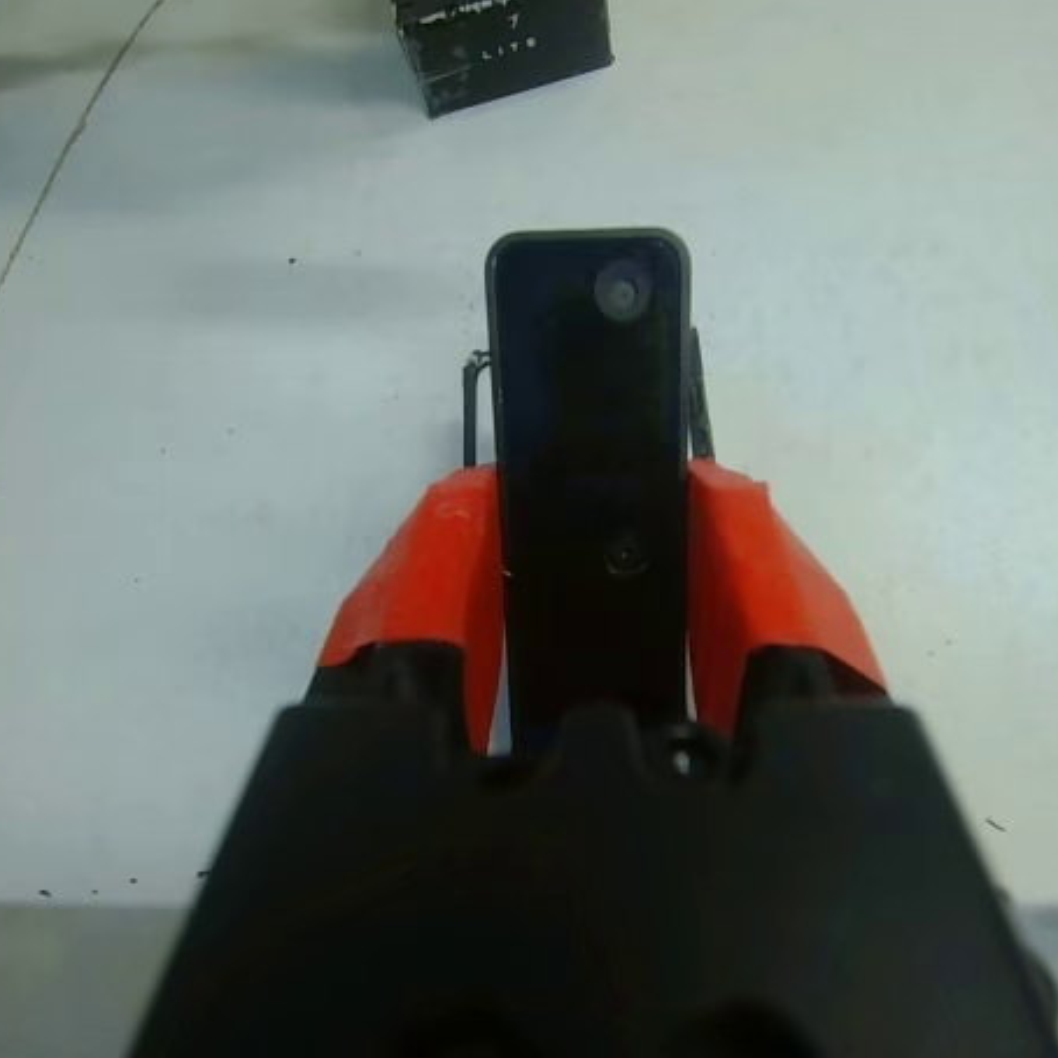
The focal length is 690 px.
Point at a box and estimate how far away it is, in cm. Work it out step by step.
Position in the image: (502, 19)
Edge pixels: (397, 29), (605, 3)
Size in the image = √((605 − 397)² + (29 − 3)²) = 210 px
True size ≈ 5.3 cm
Distance from the camera = focal length × true size / size in the image = 690 × 5.3 / 210 = 17.4 cm
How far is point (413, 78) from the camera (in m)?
0.18
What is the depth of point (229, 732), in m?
0.14
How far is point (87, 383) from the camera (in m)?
0.18
